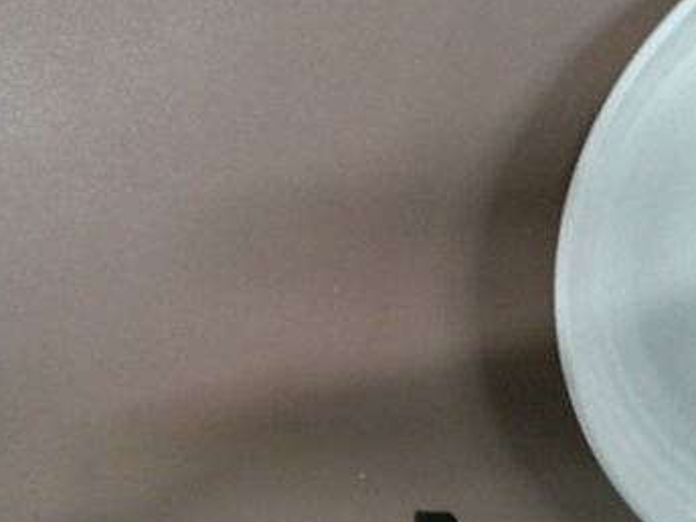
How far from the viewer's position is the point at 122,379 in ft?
0.77

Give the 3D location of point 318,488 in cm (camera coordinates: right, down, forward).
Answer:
(-1.0, 7.1, 24.6)

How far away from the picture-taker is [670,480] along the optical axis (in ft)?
0.78

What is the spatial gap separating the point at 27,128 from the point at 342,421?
0.426 feet

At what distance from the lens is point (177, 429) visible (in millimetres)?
240

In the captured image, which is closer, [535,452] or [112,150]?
[112,150]

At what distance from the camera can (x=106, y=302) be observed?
9.10 inches

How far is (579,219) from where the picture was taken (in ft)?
0.69

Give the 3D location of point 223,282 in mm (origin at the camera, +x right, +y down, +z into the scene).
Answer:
(-38, 6, 233)

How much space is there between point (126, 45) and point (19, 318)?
0.09 meters

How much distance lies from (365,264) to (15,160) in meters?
0.11

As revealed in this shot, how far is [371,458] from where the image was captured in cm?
24.5

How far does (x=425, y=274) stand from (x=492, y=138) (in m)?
0.04

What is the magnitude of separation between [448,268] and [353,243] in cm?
2.9

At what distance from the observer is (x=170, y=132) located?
22.4 centimetres

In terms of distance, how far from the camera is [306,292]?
0.23 meters

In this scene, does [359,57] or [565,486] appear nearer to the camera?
[359,57]

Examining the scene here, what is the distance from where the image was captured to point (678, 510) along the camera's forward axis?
234 mm

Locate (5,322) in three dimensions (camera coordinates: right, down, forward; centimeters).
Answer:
(-10.5, 1.9, 23.0)

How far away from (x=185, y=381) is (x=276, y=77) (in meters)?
0.10

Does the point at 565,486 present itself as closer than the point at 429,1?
No
